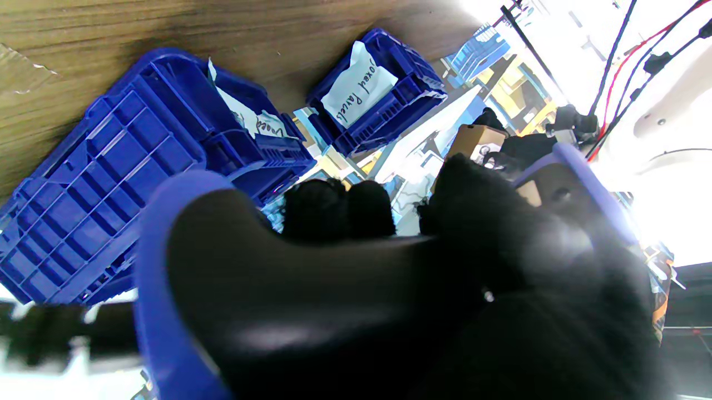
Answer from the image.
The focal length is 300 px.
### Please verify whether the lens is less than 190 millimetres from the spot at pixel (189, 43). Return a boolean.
False

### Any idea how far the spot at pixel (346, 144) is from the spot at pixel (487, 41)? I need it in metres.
0.829 metres.

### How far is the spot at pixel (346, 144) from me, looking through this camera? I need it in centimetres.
57.4 centimetres.

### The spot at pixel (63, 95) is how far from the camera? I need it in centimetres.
26.0 centimetres.

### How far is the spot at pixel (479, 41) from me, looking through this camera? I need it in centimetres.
108.3 centimetres.

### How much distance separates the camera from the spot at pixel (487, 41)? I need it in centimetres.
107.9 centimetres.

